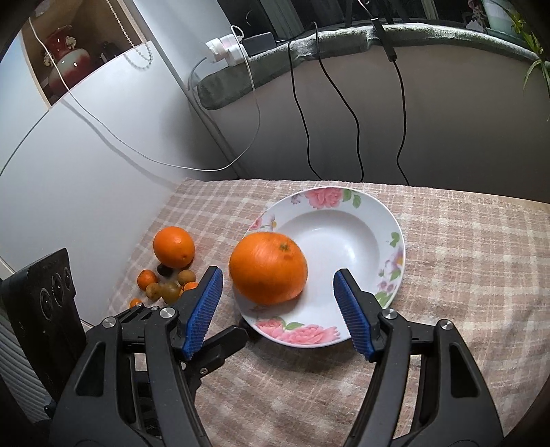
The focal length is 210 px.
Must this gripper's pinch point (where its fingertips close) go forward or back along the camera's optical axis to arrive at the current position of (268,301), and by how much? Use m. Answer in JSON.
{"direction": "forward", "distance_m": 0.050}

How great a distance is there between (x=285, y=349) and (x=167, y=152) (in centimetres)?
50.0

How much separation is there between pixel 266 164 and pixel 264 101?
0.631ft

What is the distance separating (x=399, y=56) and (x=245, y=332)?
1.226 ft

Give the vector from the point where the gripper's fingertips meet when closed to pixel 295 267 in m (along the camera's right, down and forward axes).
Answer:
(0.015, 0.007, 0.053)

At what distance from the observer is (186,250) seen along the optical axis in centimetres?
29.1

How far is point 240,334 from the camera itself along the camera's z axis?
0.378ft

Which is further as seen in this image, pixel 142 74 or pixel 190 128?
pixel 190 128

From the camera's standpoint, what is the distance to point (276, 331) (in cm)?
16.6

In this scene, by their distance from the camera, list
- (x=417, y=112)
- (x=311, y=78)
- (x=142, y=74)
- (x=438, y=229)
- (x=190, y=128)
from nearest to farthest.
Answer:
(x=438, y=229) < (x=417, y=112) < (x=311, y=78) < (x=142, y=74) < (x=190, y=128)

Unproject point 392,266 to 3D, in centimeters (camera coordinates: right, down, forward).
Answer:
(10.1, 4.3, 16.2)

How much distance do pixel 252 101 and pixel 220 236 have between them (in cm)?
29.4

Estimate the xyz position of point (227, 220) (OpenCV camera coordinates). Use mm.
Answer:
(-78, 5, 335)

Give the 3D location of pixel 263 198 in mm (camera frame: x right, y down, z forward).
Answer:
(-21, -31, 337)

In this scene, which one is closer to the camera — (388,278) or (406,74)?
(388,278)

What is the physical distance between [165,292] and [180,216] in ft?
0.632

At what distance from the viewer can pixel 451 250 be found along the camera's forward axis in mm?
164

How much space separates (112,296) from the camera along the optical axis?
0.334 metres

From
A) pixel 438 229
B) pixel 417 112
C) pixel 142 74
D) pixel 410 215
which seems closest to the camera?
pixel 438 229

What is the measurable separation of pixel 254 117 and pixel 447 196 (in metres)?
0.410

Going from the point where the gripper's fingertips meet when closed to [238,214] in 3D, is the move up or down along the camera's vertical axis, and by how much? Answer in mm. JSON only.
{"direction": "up", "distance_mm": 41}

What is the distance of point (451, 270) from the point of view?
15.3cm

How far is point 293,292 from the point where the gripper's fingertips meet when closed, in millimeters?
63

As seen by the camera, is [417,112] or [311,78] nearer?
[417,112]

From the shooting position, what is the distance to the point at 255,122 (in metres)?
0.455

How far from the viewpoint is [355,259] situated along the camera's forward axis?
0.667 feet

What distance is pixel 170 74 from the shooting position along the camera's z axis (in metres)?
0.411
